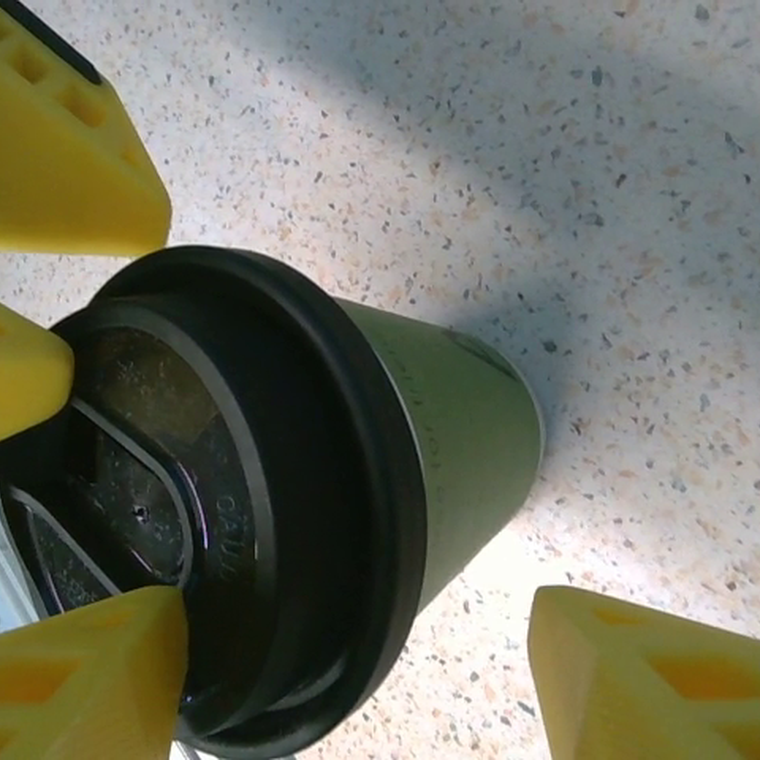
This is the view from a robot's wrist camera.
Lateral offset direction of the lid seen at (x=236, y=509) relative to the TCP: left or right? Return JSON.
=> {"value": "left"}
